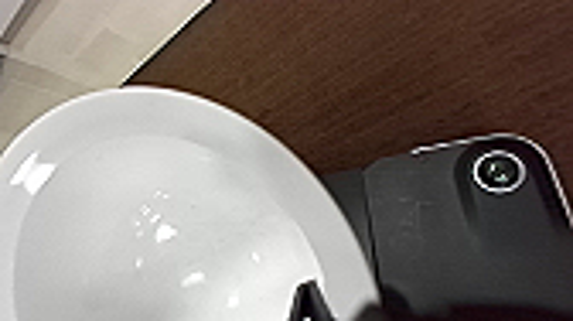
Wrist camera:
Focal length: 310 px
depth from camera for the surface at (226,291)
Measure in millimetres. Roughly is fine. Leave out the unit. 159
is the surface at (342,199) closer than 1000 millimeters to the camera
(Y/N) Y
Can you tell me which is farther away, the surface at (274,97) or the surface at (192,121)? surface at (274,97)
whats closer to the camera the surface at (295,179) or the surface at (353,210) surface at (295,179)
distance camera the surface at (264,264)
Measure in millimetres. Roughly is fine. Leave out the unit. 161
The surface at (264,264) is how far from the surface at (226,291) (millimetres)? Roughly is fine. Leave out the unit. 24
